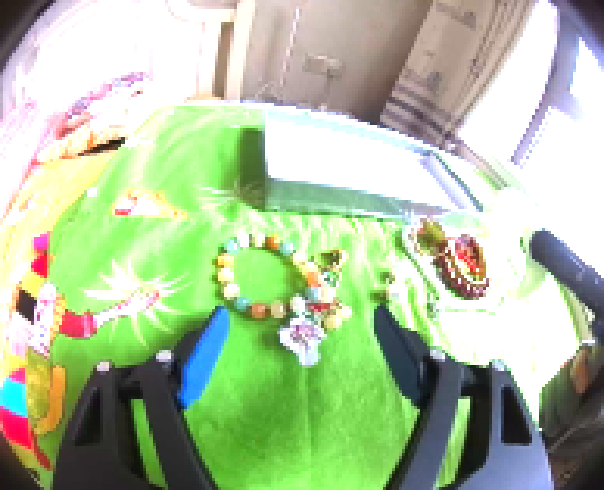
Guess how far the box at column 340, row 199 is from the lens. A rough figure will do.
Around 19 centimetres.
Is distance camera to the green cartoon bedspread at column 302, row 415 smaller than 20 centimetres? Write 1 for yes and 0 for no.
1
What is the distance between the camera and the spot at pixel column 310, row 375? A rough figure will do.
Around 12 centimetres.
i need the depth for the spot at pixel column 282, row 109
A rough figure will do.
Around 37 centimetres.
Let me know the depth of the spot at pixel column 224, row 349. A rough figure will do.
Around 11 centimetres.
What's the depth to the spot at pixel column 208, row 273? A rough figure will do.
Around 14 centimetres.
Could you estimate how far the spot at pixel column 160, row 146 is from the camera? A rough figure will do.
Around 22 centimetres.
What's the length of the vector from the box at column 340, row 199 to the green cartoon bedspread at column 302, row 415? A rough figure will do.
Around 16 centimetres.
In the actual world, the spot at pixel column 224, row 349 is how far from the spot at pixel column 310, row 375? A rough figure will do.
Around 5 centimetres.
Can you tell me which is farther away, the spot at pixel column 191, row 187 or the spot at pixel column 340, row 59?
The spot at pixel column 340, row 59.
